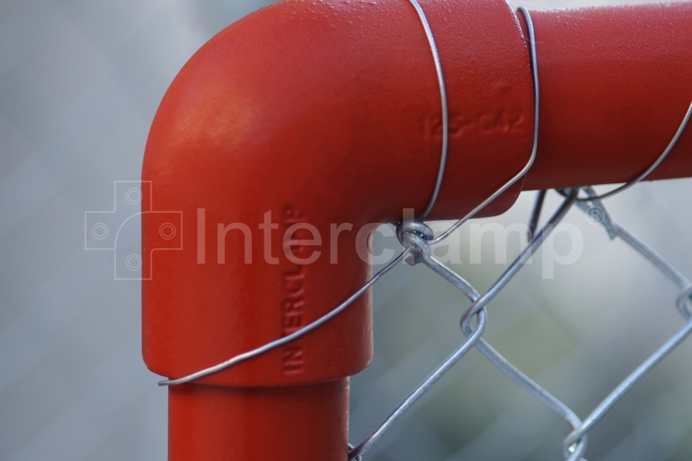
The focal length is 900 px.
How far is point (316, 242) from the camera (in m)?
0.199
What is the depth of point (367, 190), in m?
0.199
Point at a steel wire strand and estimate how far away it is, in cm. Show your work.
Pixel: (289, 336)
Edge pixels: (158, 384), (412, 249)
Size in the image = √((412 − 158)² + (384 − 249)²) = 288 px
Actual size ≈ 6.3 cm
Depth = focal length × actual size ÷ size in the image = 900 × 6.3 ÷ 288 = 19.7 cm
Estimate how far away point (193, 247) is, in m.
0.198
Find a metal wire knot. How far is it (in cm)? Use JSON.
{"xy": [415, 241], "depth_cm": 20.9}
